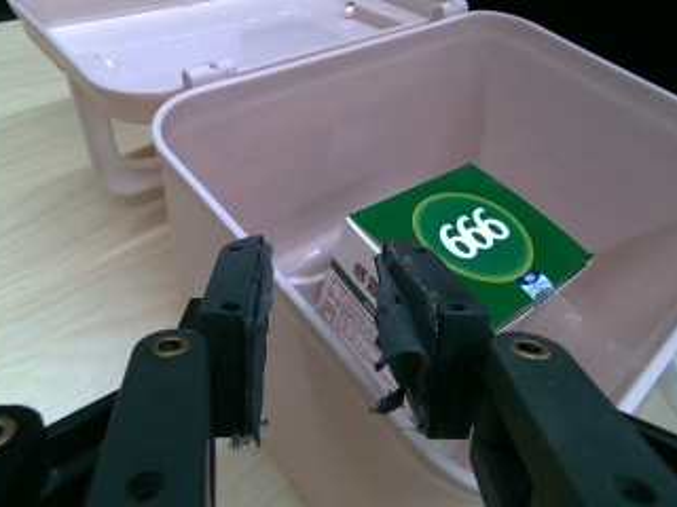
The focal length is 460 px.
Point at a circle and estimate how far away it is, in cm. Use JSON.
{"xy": [470, 231], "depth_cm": 20.5}
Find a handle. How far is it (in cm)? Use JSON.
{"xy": [127, 174], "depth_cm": 26.7}
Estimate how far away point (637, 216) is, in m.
0.24
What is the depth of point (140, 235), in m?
0.28
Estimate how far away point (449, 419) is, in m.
0.08
